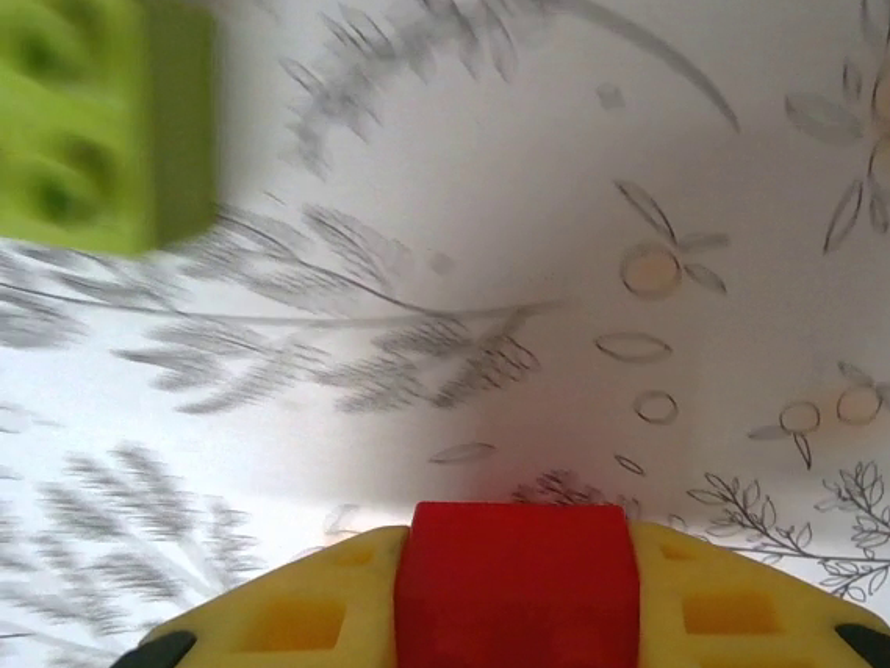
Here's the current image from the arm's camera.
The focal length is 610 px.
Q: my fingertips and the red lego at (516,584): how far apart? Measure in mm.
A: Roughly 21 millimeters.
